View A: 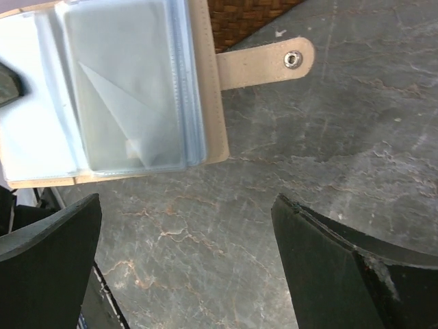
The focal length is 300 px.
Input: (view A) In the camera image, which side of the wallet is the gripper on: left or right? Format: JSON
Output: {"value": "right"}
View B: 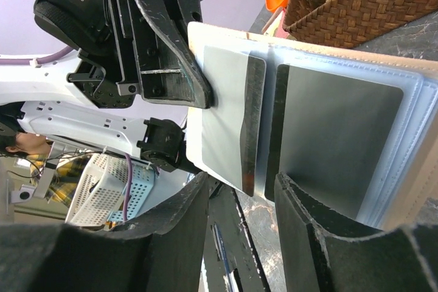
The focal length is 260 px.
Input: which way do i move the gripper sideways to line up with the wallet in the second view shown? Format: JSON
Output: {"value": "right"}
